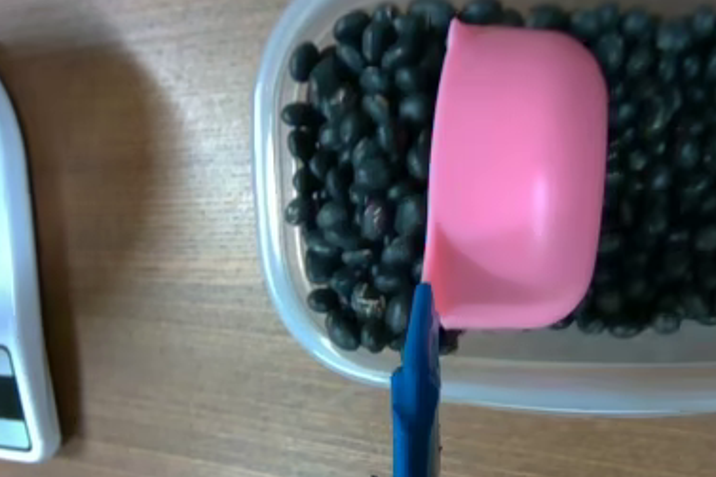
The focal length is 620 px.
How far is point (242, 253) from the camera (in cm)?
26.6
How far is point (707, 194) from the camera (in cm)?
17.5
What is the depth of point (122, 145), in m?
0.28
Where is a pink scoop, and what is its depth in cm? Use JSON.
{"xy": [521, 105], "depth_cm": 12.6}
